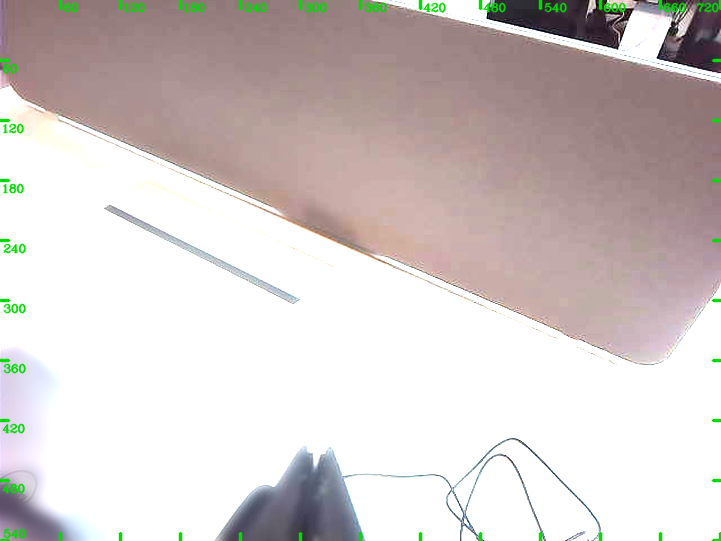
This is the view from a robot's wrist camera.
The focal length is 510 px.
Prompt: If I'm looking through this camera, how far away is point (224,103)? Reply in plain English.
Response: About 28.0 in from the camera.

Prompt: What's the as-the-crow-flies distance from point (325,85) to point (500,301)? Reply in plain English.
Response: Looks like 13.6 in.

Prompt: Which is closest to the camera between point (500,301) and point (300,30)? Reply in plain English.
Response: The closer one is point (300,30).

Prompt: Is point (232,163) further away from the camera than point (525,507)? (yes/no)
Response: yes

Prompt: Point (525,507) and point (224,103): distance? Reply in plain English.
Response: Just about 24.2 in.

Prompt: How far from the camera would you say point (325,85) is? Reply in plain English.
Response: Its depth is about 23.7 in.

